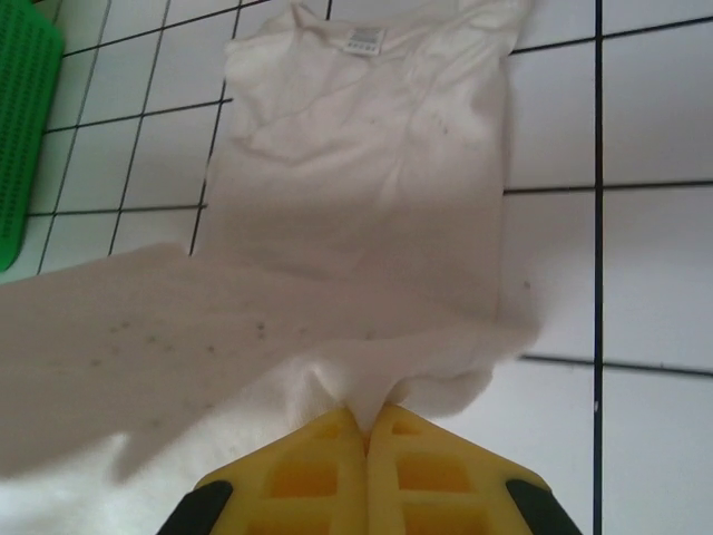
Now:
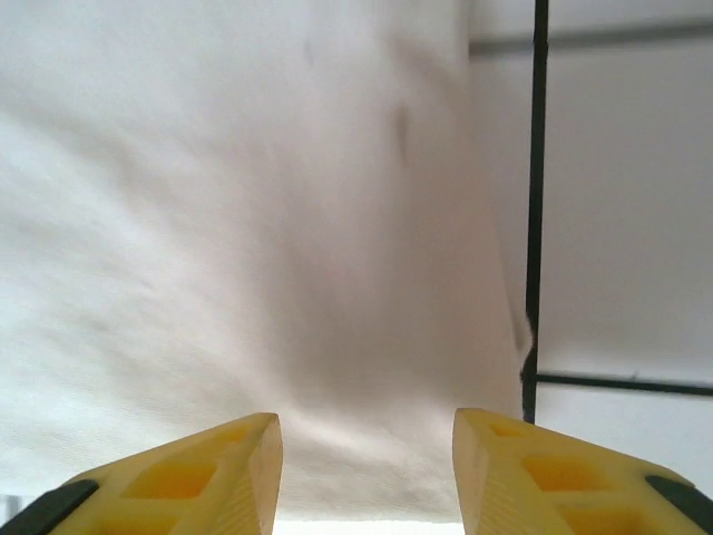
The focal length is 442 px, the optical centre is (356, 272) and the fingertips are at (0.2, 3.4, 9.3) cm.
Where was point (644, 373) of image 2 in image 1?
[668, 361]
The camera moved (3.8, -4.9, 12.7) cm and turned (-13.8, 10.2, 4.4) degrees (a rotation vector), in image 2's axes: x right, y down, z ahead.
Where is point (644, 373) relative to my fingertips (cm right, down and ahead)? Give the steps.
Same point in image 1: (668, 361)
Lens distortion: small
With the camera's turn undone = (668, 361) rotated by (13.8, -10.2, -4.4) degrees = (561, 231)
Shift in y = 231 − 373 = -142 px
Pixels from centre = 231 − 272 = -41 px
Depth = (focal length × move down − pixels from centre × move ahead) ÷ shift = (442 × (-4.9) − (-41) × 12.7) ÷ (-142) = (-2165.8 − (-520.7)) ÷ (-142) = -1645.1 ÷ (-142) = 11.6 cm
Right of the camera = (x − centre x) × depth ÷ focal length = (644 − 356) × 11.6 ÷ 442 = 7.6 cm
Down from the camera = (y − centre y) × depth ÷ focal length = (373 − 272) × 11.6 ÷ 442 = 2.7 cm
From the fingertips = (right, down, depth) − fingertips = (7.6, 2.7, 11.6) − (0.2, 3.4, 9.3) = (7.4, -0.7, 2.3) cm
Between the fingers? no
